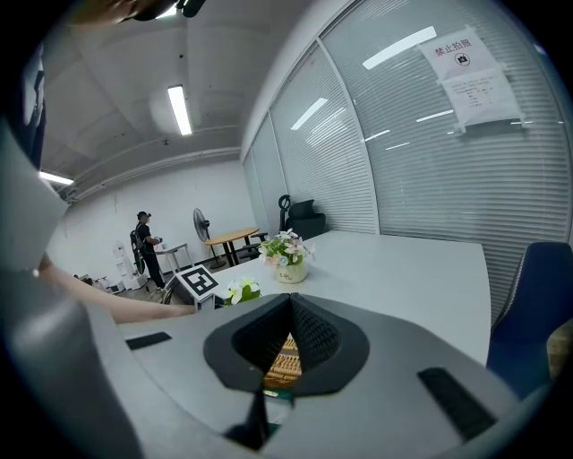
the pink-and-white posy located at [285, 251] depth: 0.46 meters.
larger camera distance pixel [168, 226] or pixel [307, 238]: Pixel [168, 226].
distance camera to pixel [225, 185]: 3.29 meters.
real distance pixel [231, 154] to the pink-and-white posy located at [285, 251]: 3.84 meters.
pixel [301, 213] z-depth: 1.27 meters.
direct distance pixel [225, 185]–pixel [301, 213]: 2.88 meters.
